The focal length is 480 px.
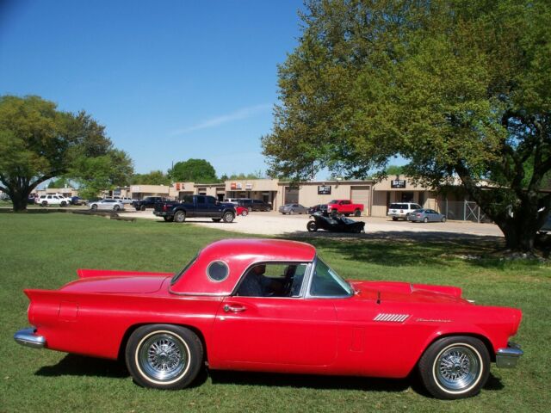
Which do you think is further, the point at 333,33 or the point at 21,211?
the point at 21,211

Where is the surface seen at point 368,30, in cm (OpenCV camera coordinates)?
(363, -690, 1881)

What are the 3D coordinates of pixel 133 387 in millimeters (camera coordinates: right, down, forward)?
(-1247, 1586, 4199)

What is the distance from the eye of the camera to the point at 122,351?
14.2 ft

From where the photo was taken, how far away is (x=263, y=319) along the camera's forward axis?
4.07 metres

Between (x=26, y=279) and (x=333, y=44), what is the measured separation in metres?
15.3

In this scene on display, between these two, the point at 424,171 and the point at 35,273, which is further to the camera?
the point at 424,171

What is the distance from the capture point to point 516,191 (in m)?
16.8

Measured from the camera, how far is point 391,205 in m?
49.2

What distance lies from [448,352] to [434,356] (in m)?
0.14

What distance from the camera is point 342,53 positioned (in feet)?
62.2

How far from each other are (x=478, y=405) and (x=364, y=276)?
6.67 metres

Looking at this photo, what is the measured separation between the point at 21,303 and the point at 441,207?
5015cm

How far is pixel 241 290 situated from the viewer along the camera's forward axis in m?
4.28

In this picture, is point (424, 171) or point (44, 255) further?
point (424, 171)

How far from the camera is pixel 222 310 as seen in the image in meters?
4.12

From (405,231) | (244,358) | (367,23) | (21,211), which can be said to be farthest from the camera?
(21,211)

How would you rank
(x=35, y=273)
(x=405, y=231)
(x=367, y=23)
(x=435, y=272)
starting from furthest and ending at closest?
(x=405, y=231) > (x=367, y=23) > (x=435, y=272) > (x=35, y=273)

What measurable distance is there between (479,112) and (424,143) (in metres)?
1.63

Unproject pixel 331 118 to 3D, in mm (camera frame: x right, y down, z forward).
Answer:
(2231, -3491, 18984)

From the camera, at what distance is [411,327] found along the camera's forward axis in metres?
4.11

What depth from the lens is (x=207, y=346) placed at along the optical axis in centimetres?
408

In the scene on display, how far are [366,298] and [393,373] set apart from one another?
0.68 m
